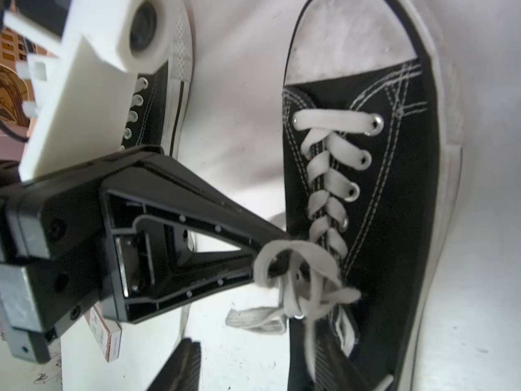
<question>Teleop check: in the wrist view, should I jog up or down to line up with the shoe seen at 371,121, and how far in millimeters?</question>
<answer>up by 58</answer>
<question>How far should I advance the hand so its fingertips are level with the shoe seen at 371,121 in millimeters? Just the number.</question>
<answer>70</answer>
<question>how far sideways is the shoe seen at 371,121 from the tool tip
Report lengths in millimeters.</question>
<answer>right by 56</answer>
